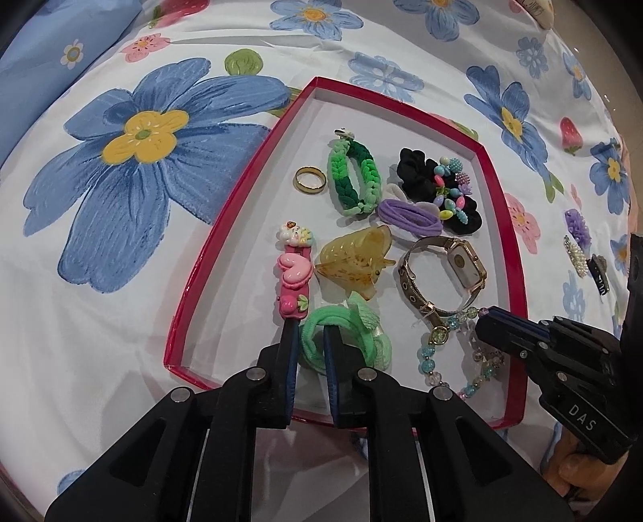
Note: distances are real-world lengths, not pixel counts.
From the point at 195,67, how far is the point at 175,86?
4.9 centimetres

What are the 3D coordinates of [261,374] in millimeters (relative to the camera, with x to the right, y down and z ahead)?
(-16, 35, 74)

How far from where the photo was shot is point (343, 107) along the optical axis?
229 mm

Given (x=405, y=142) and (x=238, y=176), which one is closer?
(x=238, y=176)

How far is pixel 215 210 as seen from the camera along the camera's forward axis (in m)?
0.146

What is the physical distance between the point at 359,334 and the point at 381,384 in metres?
0.051

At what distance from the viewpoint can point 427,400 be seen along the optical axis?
0.061 metres

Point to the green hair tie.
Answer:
[361,341]

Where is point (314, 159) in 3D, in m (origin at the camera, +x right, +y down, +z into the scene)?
(0.003, -0.083, 0.184)

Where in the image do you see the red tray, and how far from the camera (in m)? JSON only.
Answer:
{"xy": [225, 224], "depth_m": 0.129}

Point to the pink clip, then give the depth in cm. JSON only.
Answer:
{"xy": [293, 276], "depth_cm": 12.9}

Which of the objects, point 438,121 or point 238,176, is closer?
point 238,176

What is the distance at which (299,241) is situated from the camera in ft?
0.461

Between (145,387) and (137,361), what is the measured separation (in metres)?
0.014

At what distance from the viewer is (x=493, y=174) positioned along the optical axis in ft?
0.654

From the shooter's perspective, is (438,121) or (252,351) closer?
(252,351)

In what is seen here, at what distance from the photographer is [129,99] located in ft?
0.558

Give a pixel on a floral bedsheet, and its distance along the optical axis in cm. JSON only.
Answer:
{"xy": [120, 321], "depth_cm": 10.6}

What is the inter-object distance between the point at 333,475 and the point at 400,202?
17.8 cm

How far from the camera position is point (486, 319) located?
122 mm

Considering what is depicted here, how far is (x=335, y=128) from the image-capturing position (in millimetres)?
208
